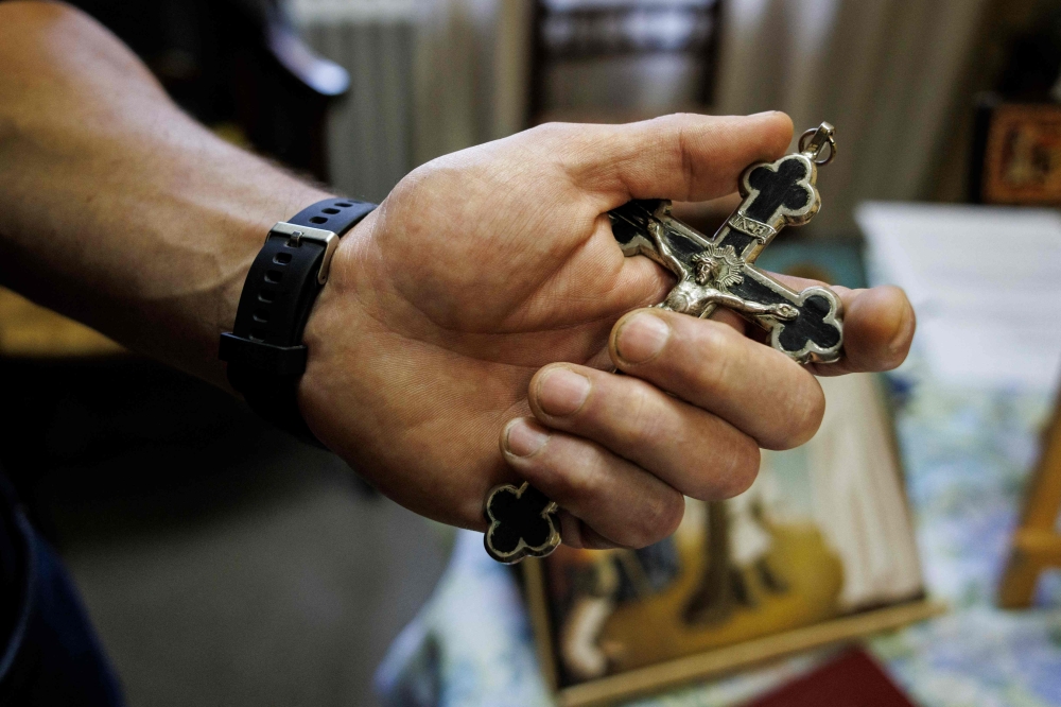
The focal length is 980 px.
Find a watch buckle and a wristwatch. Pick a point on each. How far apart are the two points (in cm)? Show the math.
Watch buckle: at (309, 236), depth ≈ 28.7 cm
Wristwatch: at (284, 309), depth ≈ 28.4 cm
Difference in the image plane ≈ 2.2 cm
Depth difference = 28.7 - 28.4 = 0.3 cm
Straight-line distance = √(difference in the image plane² + depth difference²) = √(2.2² + 0.3²) = 2.2 cm
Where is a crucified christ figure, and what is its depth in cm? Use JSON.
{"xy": [710, 282], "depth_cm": 27.3}
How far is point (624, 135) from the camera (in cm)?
27.4
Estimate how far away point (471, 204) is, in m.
0.275
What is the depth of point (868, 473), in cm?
41.2
